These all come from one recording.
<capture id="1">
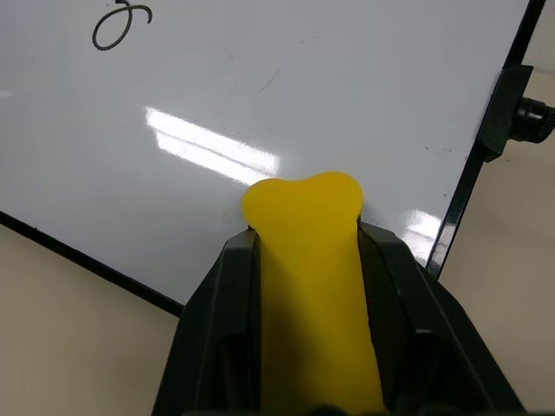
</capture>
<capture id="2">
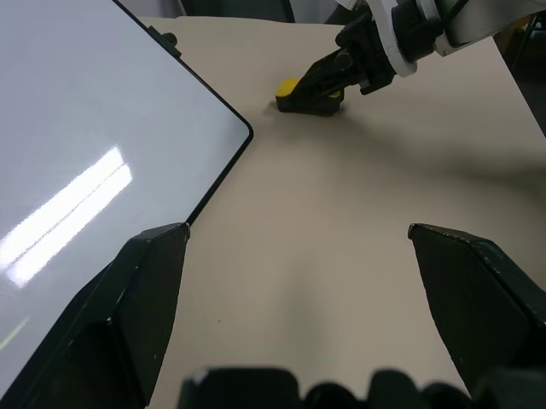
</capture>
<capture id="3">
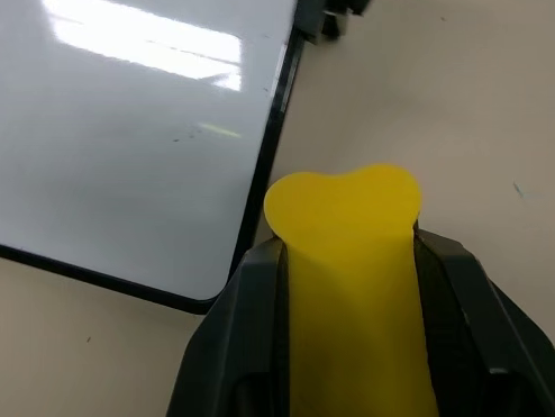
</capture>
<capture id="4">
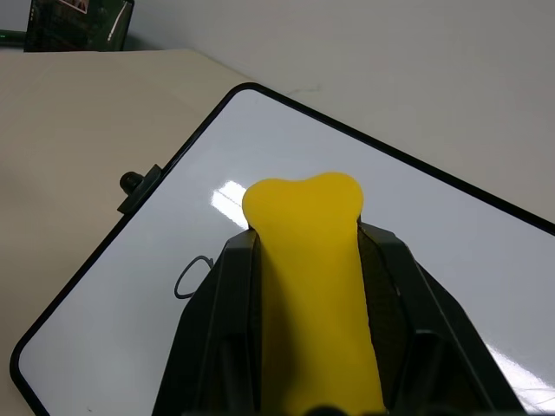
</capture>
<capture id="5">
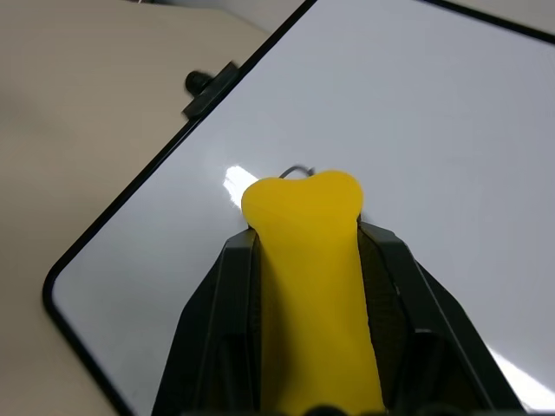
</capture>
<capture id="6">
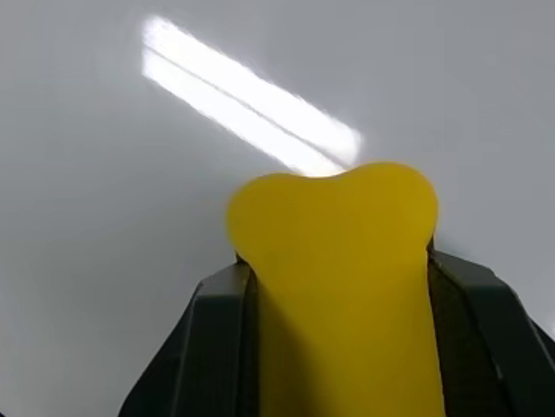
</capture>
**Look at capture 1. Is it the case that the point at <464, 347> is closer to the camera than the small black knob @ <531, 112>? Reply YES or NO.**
YES

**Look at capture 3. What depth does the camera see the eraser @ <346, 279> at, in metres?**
about 0.088 m

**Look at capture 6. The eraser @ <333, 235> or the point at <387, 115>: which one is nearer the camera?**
the eraser @ <333, 235>

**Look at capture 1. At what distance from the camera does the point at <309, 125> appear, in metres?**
about 0.116 m

